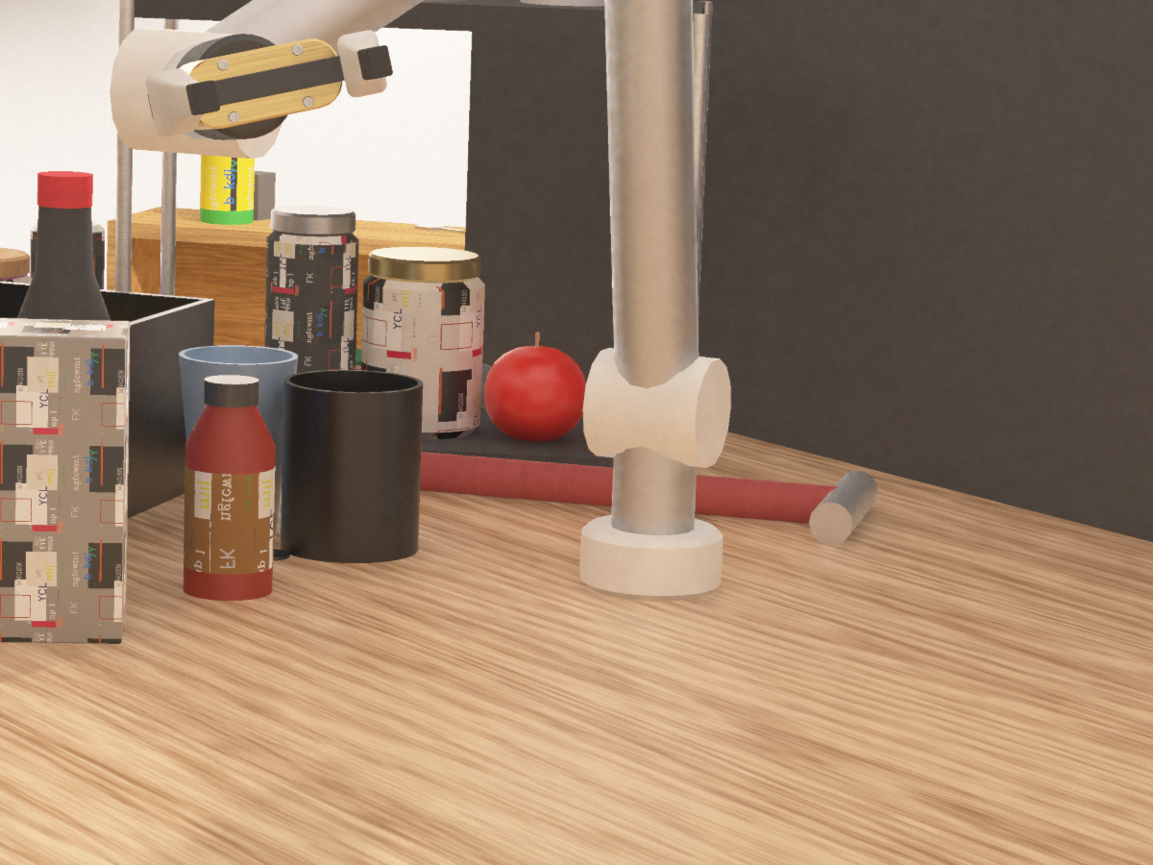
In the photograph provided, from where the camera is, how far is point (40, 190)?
69.15 inches

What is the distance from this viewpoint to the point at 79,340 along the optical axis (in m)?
1.658

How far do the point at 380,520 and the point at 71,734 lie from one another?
406mm

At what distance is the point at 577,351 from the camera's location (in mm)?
2502

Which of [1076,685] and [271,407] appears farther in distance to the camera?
[271,407]

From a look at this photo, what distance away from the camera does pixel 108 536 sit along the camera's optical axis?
5.506ft

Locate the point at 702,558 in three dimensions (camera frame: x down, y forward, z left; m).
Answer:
(0.071, 1.834, -0.071)

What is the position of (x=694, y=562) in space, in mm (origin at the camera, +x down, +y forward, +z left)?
(73, 1830, -66)

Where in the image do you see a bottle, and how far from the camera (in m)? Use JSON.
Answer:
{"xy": [229, 495], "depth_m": 1.782}

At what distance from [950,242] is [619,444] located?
0.420m

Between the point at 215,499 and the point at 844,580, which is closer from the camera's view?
the point at 215,499

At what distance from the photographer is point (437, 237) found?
343.3 cm

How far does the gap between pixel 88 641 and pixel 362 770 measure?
0.864 feet

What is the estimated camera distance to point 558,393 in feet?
7.125

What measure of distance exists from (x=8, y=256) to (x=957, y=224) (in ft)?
2.158

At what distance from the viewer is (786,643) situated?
174.5 centimetres

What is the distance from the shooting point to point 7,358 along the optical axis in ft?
5.435

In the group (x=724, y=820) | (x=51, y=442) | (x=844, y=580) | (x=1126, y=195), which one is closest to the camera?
(x=724, y=820)
